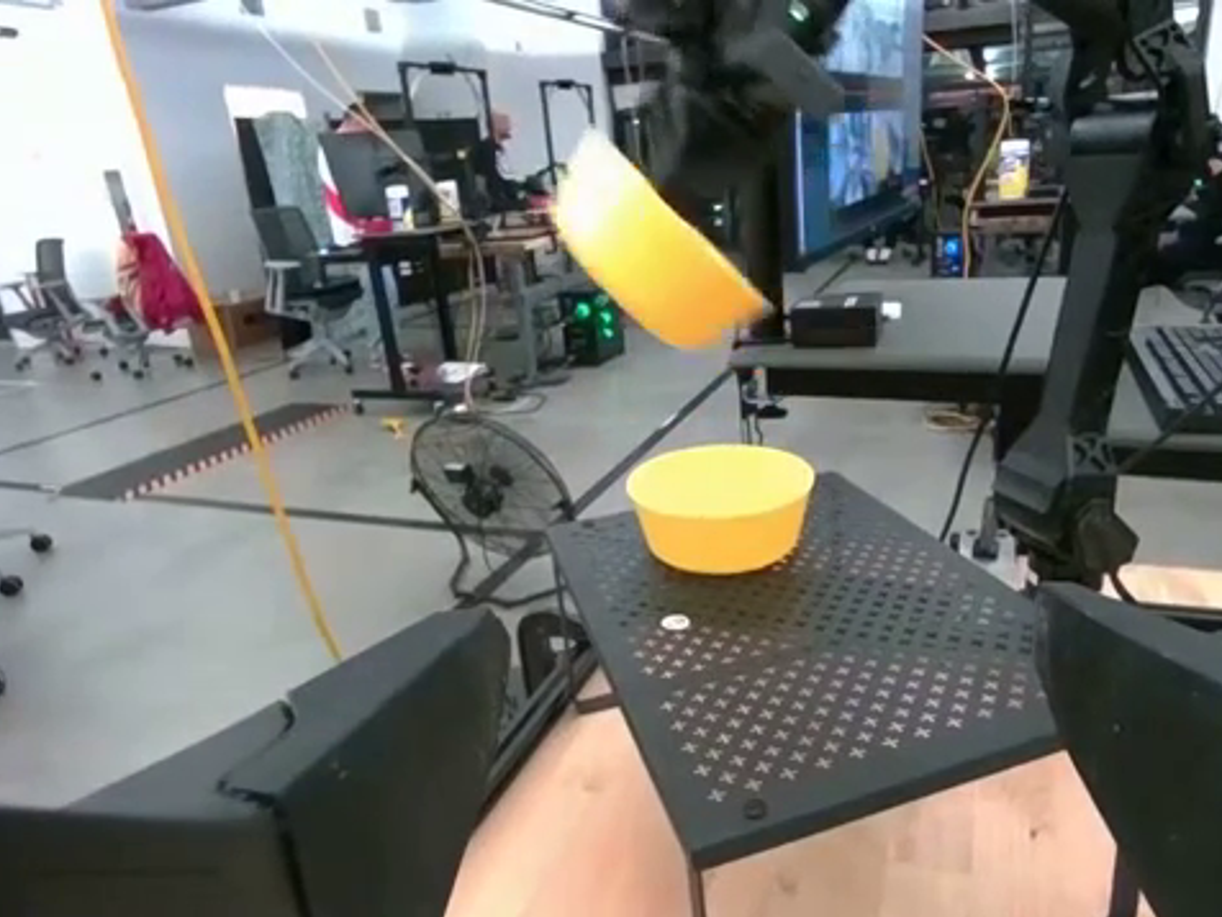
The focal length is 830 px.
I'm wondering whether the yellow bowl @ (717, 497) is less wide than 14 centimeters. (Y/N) Y.
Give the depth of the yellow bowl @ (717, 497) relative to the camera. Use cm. 48.8
